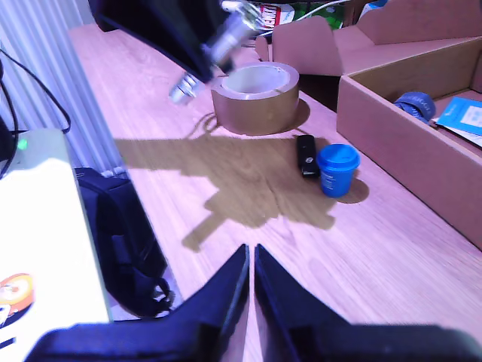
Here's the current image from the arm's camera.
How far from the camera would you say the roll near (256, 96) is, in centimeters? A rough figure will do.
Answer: 39 cm.
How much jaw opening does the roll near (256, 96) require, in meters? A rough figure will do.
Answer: 0.10 m.
